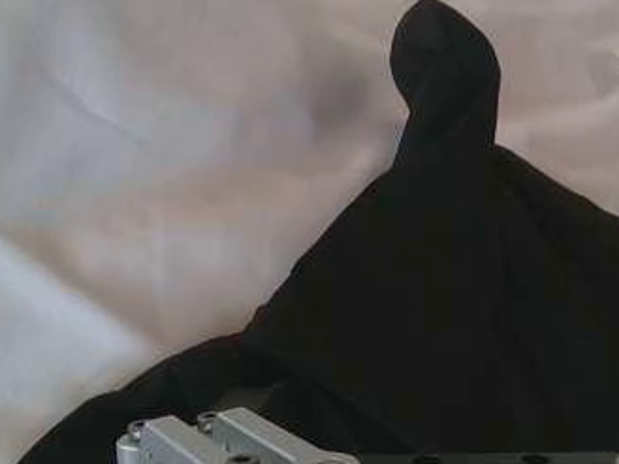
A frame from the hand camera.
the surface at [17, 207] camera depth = 20.3cm
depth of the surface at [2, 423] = 17.8cm
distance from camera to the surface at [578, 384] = 28.9cm
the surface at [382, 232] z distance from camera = 25.9cm
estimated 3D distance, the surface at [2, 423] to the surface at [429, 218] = 15.2cm
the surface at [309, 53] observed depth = 31.1cm
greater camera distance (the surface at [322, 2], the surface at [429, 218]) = the surface at [322, 2]
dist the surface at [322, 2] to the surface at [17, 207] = 20.0cm
